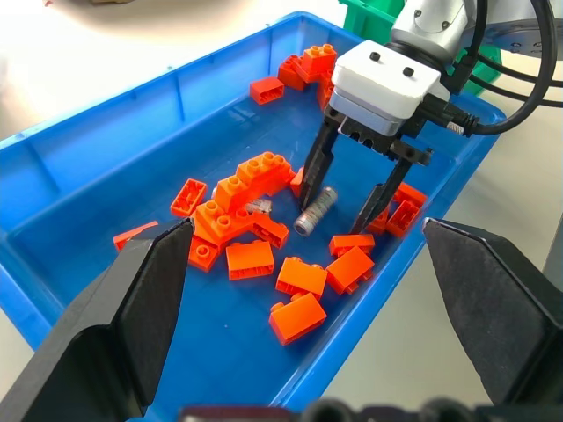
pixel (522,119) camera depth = 18 cm
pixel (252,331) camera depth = 21 cm
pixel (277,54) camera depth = 34 cm
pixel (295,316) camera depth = 20 cm
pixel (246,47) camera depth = 30 cm
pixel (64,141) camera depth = 22 cm
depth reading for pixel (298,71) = 33 cm
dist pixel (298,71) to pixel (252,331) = 24 cm
